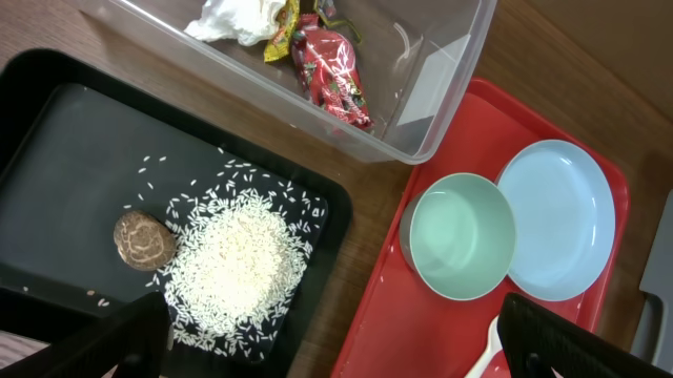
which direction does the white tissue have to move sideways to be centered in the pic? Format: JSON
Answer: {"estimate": "right"}
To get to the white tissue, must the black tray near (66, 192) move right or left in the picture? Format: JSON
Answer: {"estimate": "right"}
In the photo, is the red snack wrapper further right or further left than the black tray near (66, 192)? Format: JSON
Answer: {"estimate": "right"}
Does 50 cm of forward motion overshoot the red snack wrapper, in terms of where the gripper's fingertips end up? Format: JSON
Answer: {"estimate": true}
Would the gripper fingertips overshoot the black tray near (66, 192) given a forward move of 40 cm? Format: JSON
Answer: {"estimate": true}
